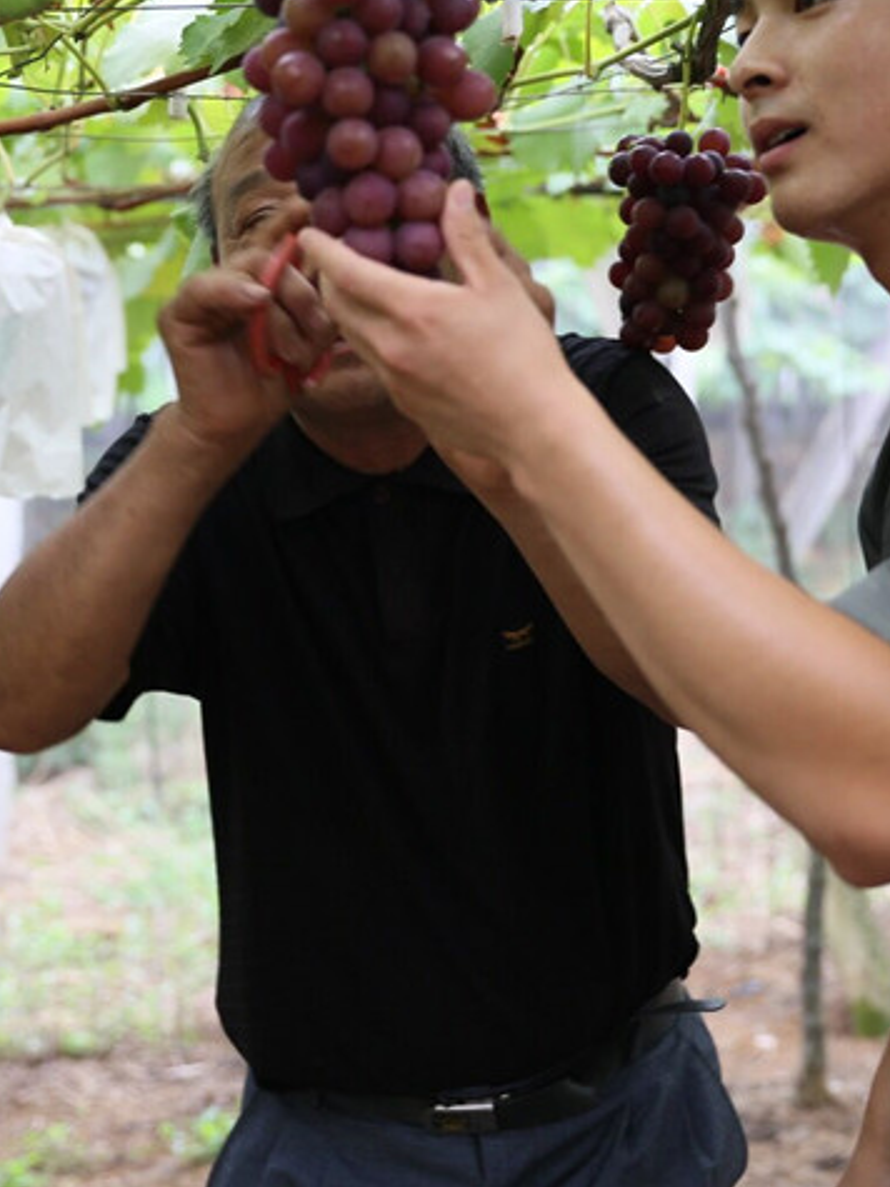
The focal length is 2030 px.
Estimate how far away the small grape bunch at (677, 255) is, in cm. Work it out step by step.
Edge pixels: (685, 129), (685, 352)
Physical span ≈ 23.8 cm
Span in the image = 352 − 129 = 223 px
Depth = focal length × physical span / span in the image = 2030 × 23.8 / 223 = 216.7 cm
